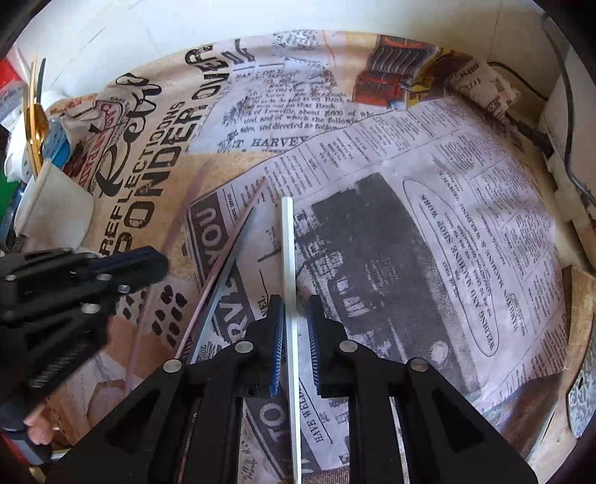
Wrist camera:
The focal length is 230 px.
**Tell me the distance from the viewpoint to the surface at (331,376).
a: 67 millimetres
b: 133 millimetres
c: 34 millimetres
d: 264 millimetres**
a: 67 millimetres

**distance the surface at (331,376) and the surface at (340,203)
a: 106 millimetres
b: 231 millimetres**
a: 106 millimetres

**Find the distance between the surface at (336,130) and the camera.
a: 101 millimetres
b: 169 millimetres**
b: 169 millimetres

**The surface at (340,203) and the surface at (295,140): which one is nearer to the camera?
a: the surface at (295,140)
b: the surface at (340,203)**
b: the surface at (340,203)

